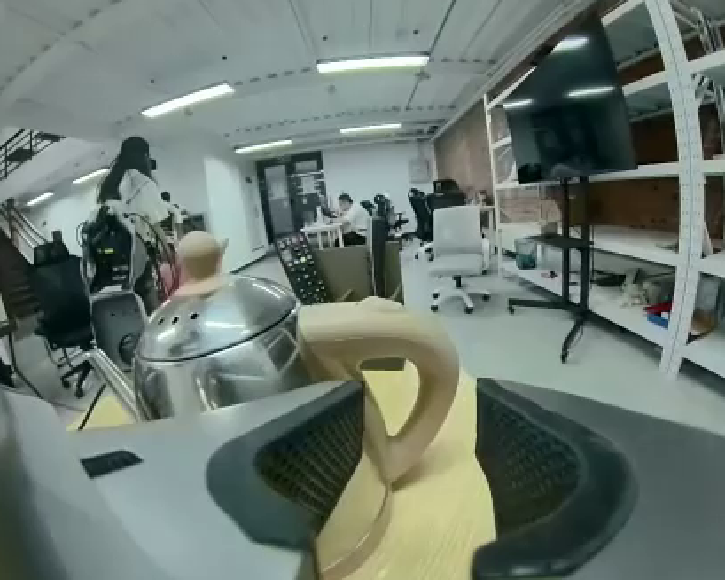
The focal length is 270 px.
The distance from the camera to the surface at (316, 194) comes out to 17 ft.
The distance from the surface at (569, 172) to the surface at (304, 281) is 5 ft.
The scene depth at the surface at (633, 148) is 2 ft.
The image puts the surface at (213, 135) at a depth of 15 ft.
Between the surface at (607, 210) and the surface at (304, 281), the one closer to the camera is the surface at (304, 281).
